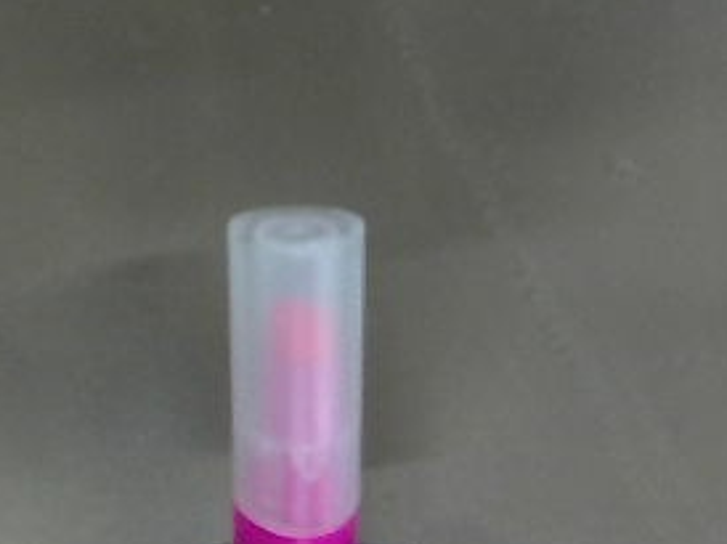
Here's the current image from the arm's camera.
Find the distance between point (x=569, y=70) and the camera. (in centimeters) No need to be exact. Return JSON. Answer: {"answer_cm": 17}
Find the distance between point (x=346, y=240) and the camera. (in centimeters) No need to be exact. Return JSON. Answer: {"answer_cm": 15}
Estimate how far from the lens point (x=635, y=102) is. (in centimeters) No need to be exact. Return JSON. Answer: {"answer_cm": 17}
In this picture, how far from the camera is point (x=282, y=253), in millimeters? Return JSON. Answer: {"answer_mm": 143}
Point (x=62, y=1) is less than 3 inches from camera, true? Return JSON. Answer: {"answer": false}
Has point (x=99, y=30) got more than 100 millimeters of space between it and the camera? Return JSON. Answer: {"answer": true}
